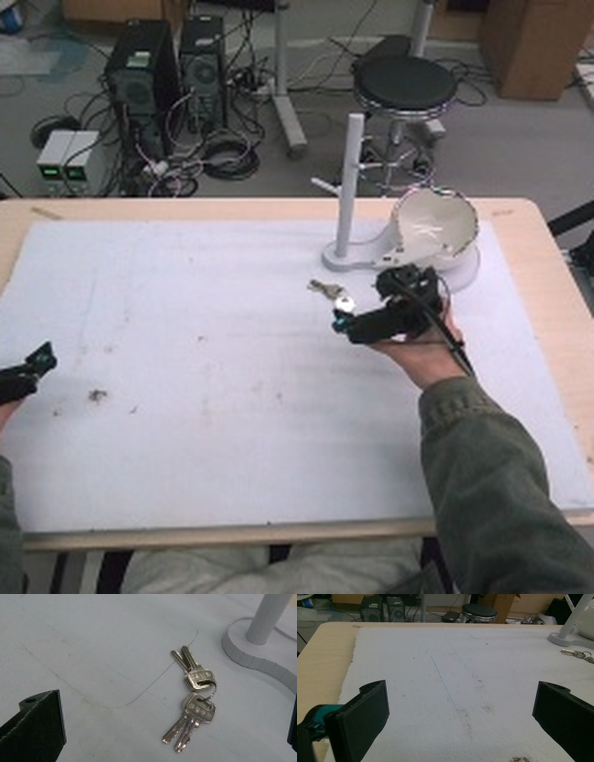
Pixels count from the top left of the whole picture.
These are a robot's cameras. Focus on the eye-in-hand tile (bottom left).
**Which is farther out, the spot at pixel column 24, row 612 or the keys near column 191, row 703?**
spot at pixel column 24, row 612

**What's the z-distance of the spot at pixel column 181, row 720 from the camera? In inches, please. Round it. Leave out the unit.**
7

**what is distance of the spot at pixel column 193, row 702 to the camera
In inches, please. Round it. Leave out the unit.**
8

